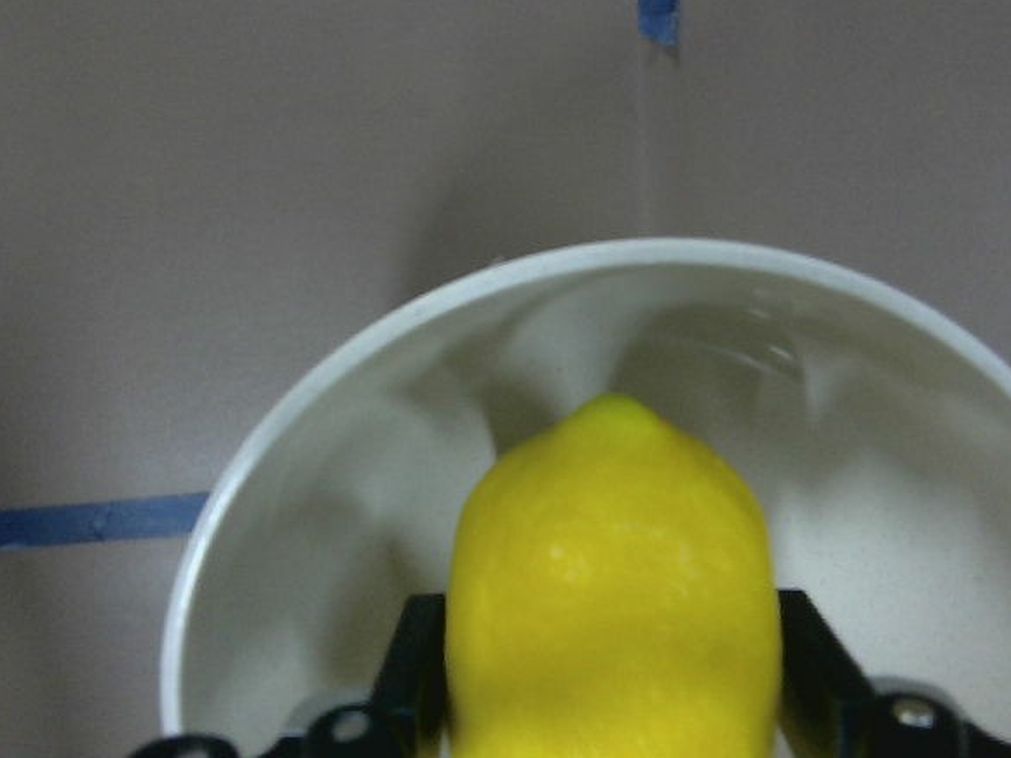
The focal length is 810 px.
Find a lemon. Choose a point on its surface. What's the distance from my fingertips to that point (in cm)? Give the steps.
Where the fingertips would meet: at (603, 631), depth ≈ 16.0 cm
Lemon: at (616, 619), depth ≈ 12.4 cm
Ahead = object depth − fingertip depth = 12.4 − 16.0 = -3.6 cm
Right of the fingertips ≈ -0.1 cm
Down from the fingertips ≈ -1.5 cm
Straight-line distance = √(ahead² + right² + down²) = √((-3.6)² + (-0.1)² + (-1.5)²) = 3.9 cm
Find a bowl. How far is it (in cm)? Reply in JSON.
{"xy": [929, 497], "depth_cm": 19.1}
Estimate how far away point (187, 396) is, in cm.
18.8
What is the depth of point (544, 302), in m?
0.173
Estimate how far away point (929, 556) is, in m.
0.195
